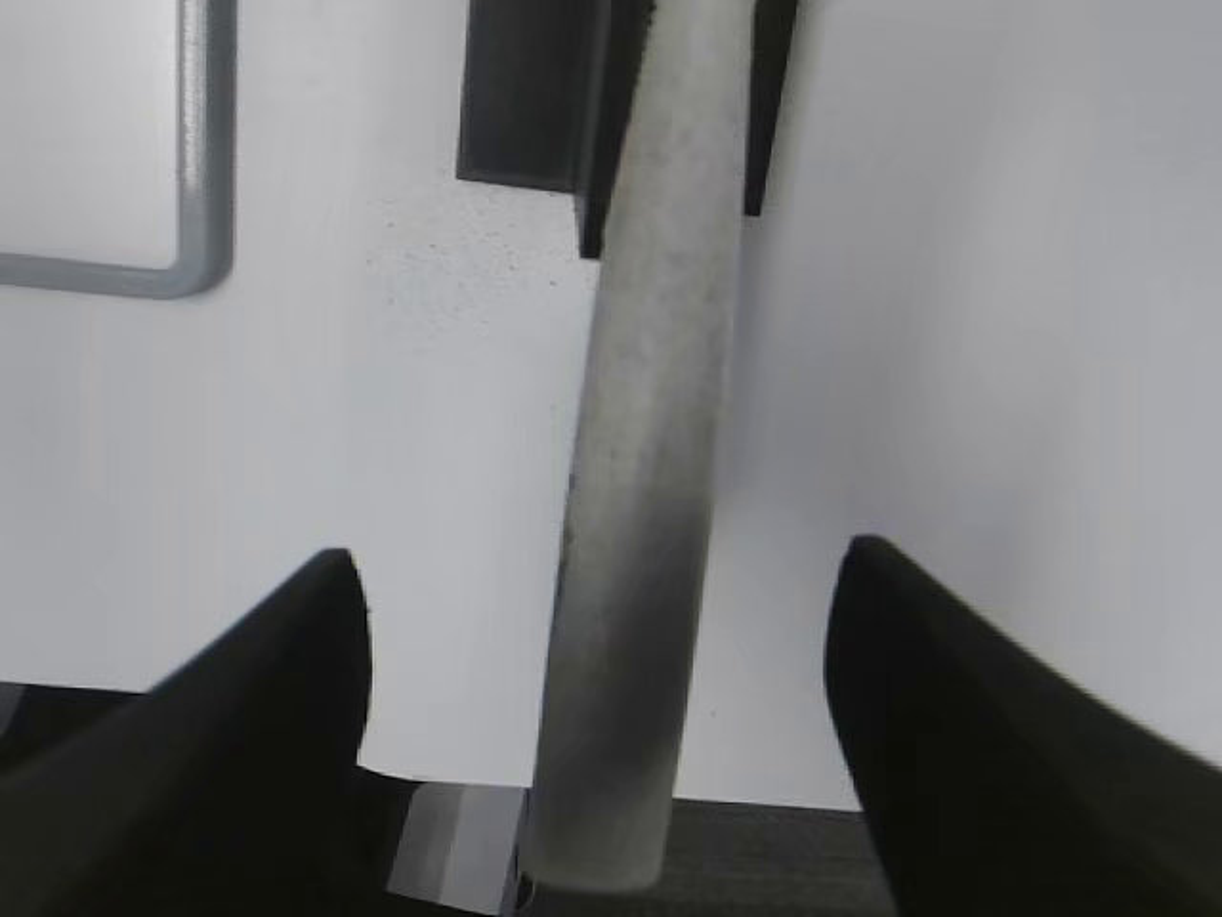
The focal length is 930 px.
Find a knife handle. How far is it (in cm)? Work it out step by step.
Pixel: (640, 440)
Edges: (577, 433), (715, 452)
Apparent span = √((715 − 577)² + (452 − 433)²) = 139 px
Real span ≈ 1.7 cm
Depth = focal length × real span ÷ apparent span = 930 × 1.7 ÷ 139 = 11.4 cm
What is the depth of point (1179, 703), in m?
0.30
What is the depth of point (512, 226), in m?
0.24
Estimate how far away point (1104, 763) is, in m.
0.07
